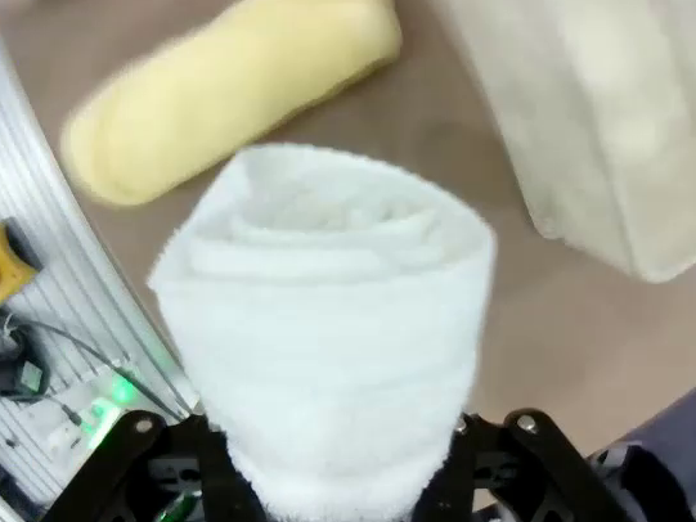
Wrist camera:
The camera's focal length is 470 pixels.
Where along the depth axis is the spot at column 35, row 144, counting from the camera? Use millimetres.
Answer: 436 mm
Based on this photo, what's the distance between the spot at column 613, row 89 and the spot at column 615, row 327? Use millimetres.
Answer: 227 mm
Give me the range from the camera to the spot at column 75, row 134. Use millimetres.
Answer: 246 mm
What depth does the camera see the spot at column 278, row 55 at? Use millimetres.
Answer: 237 mm
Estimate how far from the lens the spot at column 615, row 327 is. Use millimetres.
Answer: 404 mm
